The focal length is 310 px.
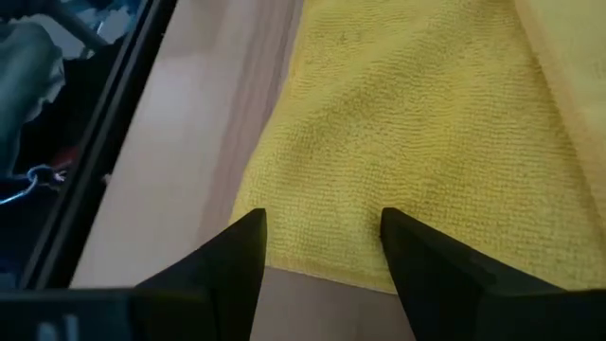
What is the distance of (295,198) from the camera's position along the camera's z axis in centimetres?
11.6

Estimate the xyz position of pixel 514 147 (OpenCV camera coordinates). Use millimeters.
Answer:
(70, -7, 100)

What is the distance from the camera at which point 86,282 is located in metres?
0.150

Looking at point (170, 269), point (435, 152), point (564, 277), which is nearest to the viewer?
point (170, 269)

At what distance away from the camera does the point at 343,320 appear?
0.104 meters

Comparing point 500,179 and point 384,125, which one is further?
point 384,125

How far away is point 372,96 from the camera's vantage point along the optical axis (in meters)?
0.121

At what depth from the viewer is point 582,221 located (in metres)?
0.086

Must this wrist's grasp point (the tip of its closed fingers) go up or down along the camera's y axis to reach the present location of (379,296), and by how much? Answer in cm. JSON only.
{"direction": "down", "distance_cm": 2.3}

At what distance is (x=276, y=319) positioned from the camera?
11.3cm

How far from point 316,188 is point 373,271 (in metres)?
0.035

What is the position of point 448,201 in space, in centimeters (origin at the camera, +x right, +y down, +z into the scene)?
(4.8, 1.0, 10.0)

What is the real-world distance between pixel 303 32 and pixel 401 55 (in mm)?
51

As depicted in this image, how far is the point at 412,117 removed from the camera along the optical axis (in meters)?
0.116

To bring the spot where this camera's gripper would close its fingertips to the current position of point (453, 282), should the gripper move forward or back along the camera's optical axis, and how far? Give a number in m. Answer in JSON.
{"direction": "back", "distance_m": 0.041}

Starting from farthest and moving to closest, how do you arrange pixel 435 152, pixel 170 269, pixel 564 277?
1. pixel 435 152
2. pixel 564 277
3. pixel 170 269

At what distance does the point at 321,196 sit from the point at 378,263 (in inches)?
1.19

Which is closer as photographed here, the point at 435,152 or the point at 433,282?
the point at 433,282

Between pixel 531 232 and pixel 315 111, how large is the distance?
0.082m

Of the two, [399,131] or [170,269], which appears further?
[399,131]

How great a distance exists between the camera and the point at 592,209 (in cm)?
8.7

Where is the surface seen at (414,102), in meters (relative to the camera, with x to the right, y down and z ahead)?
(0.043, -0.026, 0.118)

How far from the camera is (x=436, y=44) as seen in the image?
120 mm

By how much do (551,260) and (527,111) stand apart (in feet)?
0.162

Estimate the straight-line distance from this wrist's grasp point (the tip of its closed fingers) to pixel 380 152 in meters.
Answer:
0.031

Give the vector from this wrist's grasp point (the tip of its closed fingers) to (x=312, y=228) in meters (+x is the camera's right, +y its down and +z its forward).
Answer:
(-0.007, 0.002, 0.001)

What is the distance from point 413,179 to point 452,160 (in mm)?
14
